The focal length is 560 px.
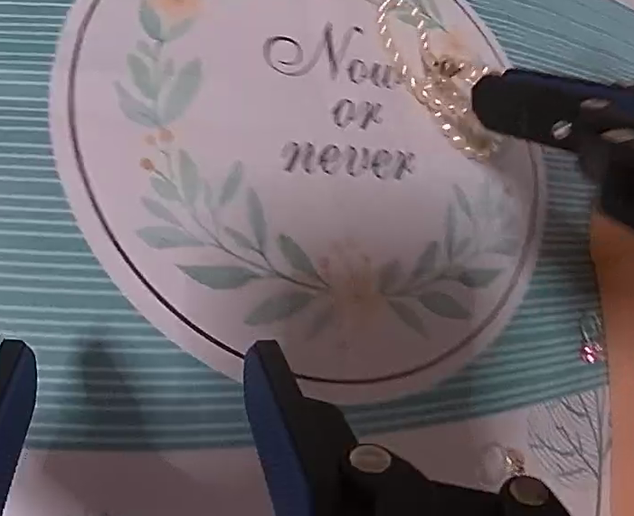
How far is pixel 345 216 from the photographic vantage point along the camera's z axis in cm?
18.7

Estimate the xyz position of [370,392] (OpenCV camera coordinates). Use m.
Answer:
(0.019, 0.043, 0.178)

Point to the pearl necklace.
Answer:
(431, 84)

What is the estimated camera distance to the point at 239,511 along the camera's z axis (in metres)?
0.153

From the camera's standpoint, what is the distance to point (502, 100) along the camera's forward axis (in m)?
0.168

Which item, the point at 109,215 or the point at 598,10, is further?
the point at 598,10

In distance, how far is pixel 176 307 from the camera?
15.7 centimetres

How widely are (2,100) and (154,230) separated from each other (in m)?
0.064

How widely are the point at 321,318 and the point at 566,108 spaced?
0.323 ft

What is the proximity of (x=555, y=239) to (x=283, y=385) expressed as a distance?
0.575 ft

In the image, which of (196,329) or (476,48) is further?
(476,48)

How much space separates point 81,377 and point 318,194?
0.095 m

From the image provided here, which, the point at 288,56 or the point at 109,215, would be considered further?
the point at 288,56

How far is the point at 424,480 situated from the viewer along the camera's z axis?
0.255 feet

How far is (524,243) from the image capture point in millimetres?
220

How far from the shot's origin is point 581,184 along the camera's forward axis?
24.7 centimetres

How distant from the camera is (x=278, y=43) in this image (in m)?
0.192

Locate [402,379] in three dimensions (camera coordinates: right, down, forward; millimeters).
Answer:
(30, 40, 184)
